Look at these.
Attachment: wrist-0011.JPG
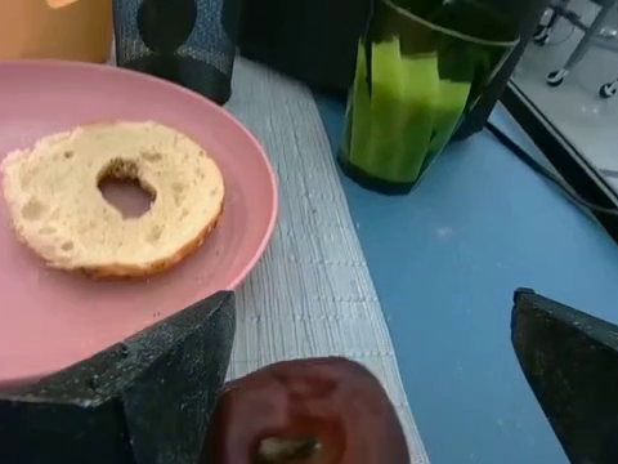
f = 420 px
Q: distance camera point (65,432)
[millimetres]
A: about 49 mm
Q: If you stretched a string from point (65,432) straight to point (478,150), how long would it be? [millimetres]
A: about 368 mm
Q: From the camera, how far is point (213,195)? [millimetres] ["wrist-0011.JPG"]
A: about 208 mm
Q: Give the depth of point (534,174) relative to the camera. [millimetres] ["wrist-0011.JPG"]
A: about 347 mm
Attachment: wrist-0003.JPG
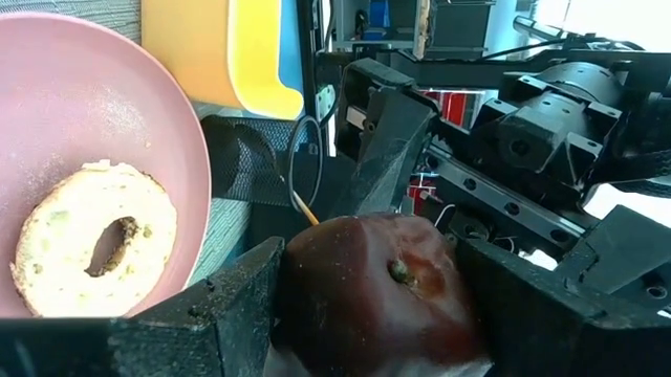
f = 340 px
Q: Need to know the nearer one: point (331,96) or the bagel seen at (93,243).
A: the bagel seen at (93,243)
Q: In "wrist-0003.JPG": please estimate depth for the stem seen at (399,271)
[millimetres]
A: about 87 mm
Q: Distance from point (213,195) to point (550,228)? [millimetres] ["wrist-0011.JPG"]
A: about 245 mm
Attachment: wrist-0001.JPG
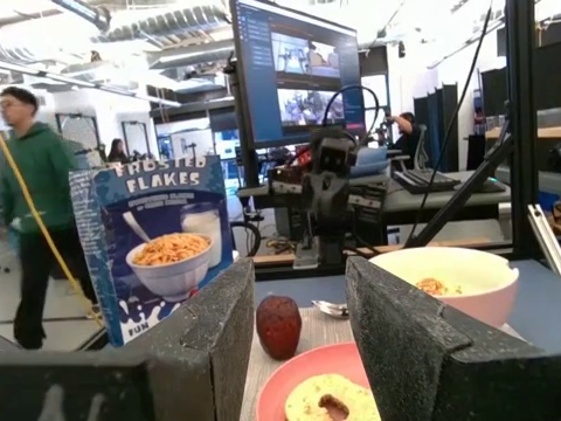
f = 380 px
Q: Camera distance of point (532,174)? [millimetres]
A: about 697 mm
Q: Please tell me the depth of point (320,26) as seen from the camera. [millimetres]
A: about 1248 mm
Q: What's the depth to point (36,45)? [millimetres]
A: about 4176 mm
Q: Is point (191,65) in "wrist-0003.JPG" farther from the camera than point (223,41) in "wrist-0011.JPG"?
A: no
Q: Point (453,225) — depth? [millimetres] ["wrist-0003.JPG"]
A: about 181 mm
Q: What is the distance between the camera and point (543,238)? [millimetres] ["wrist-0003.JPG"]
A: about 148 mm
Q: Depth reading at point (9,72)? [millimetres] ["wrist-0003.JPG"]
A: about 155 mm
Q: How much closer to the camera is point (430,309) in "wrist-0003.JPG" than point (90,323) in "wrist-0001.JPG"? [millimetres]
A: 2548 mm
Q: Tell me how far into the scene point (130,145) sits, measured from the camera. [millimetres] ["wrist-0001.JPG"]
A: about 5012 mm
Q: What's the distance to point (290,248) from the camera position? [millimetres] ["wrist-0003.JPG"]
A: about 98 mm
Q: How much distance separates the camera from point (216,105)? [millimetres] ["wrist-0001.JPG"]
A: about 5063 mm
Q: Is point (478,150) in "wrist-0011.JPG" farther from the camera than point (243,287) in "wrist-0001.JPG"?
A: yes
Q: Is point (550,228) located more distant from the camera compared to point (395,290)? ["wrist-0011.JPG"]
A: yes
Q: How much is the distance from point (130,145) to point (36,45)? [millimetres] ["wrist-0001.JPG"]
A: about 1508 mm
